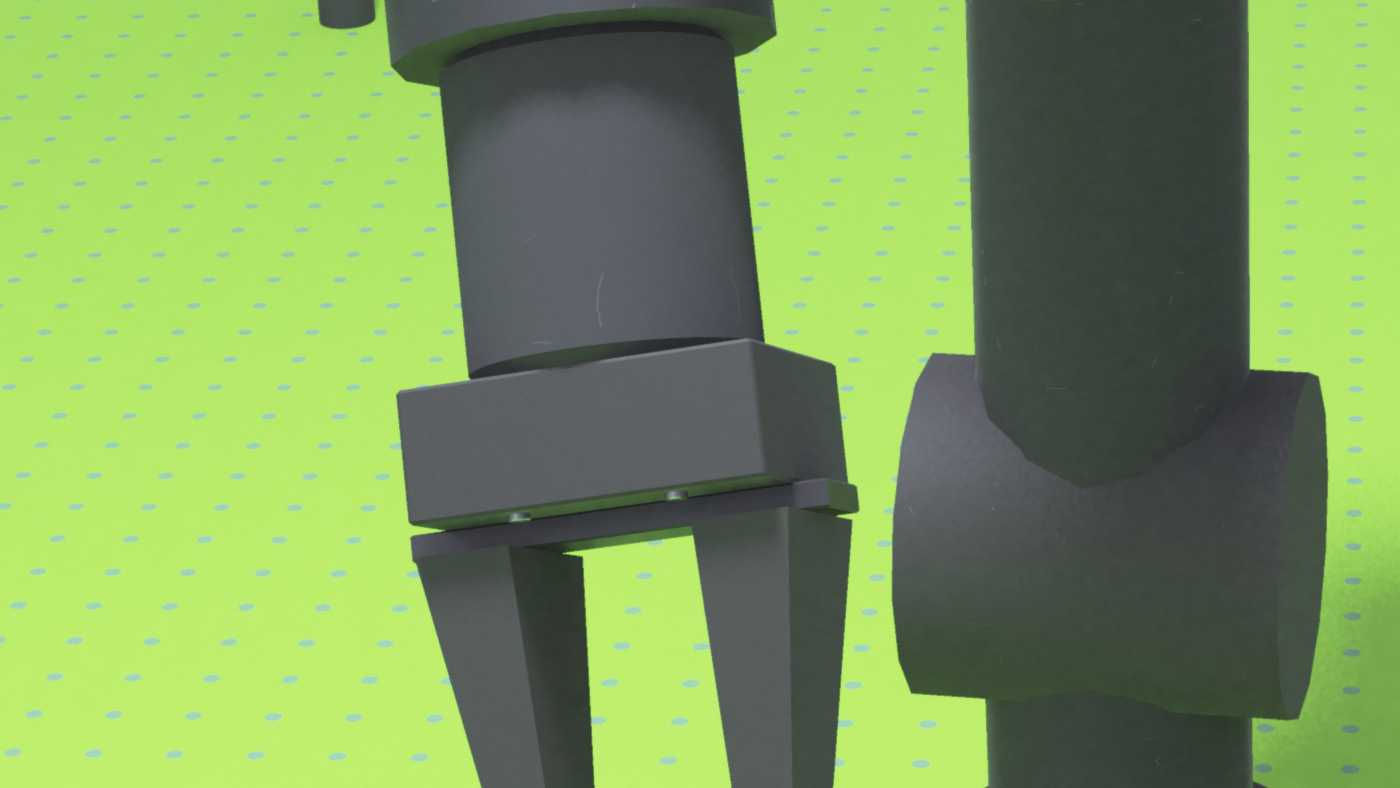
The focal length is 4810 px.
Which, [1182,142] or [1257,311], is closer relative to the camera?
[1182,142]

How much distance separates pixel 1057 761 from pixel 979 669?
4.0 cm

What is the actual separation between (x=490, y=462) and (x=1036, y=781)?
0.508 m

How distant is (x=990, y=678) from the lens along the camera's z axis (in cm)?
143.0

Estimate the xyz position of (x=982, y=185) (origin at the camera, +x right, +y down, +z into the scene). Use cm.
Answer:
(8.2, -6.0, 139.2)

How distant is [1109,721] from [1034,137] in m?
0.183

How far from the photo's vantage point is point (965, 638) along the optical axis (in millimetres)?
1419

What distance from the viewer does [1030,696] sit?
4.715 ft

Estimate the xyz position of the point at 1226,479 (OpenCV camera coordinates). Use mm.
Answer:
(152, 25, 1392)

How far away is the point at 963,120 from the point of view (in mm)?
2203

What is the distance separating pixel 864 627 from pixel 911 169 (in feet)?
1.507

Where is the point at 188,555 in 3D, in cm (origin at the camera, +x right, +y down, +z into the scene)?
(-19.3, 6.1, 181.8)

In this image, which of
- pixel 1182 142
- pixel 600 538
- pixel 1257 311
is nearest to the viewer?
pixel 600 538

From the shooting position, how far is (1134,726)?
4.691 feet

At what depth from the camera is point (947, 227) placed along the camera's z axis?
208.2 centimetres

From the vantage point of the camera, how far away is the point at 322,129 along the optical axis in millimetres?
2239

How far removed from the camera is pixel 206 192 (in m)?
2.172

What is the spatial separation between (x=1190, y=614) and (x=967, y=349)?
1.874ft

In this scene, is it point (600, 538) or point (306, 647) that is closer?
point (600, 538)

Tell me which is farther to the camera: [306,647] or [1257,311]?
[1257,311]

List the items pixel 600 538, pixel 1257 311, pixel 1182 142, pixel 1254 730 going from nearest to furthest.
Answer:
pixel 600 538 < pixel 1182 142 < pixel 1254 730 < pixel 1257 311

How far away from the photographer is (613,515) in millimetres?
983

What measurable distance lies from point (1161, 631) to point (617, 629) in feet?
1.240
